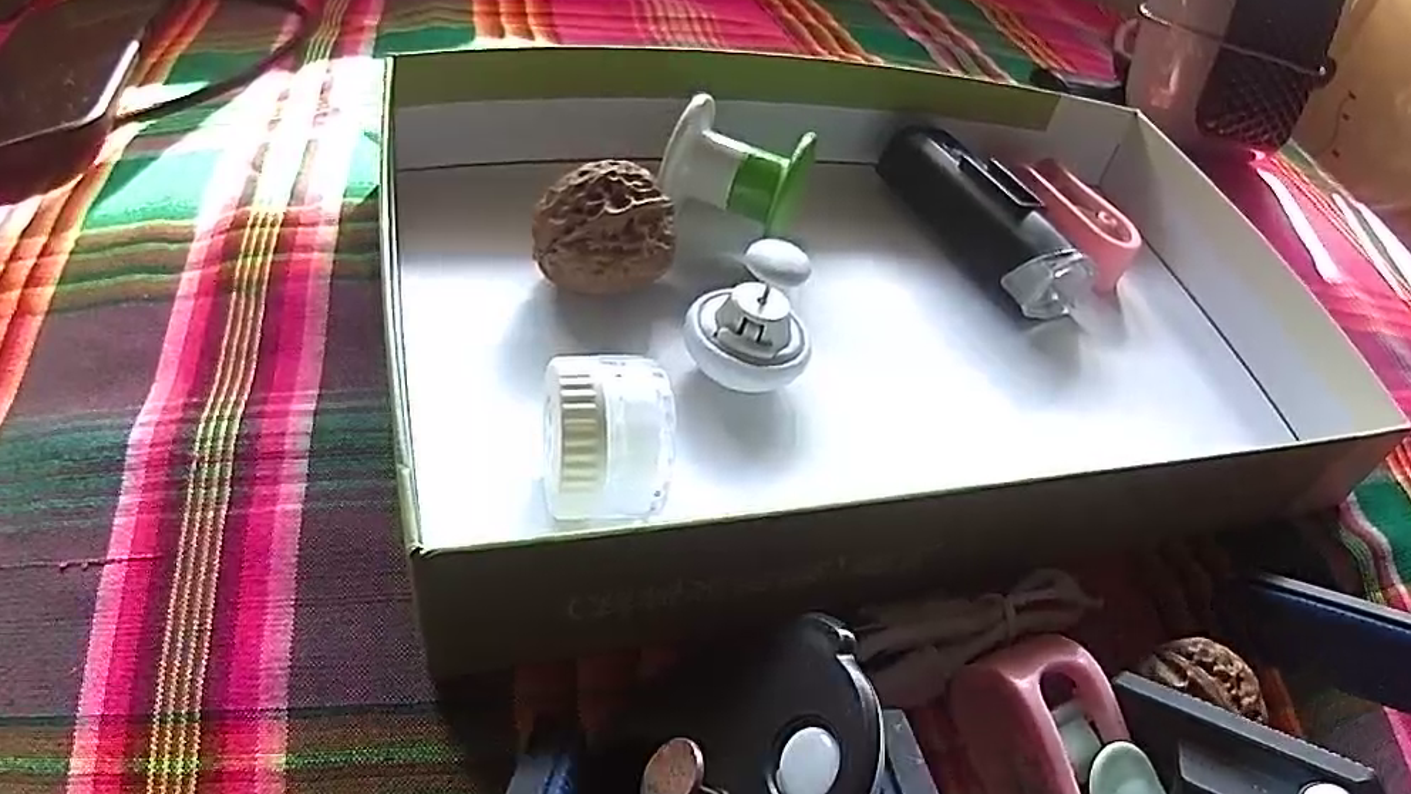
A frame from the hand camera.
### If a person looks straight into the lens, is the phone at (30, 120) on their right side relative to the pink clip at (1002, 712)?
yes

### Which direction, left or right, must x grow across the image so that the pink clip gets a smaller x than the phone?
left

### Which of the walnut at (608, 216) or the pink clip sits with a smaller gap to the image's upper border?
the walnut

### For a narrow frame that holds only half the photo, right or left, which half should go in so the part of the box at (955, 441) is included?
right

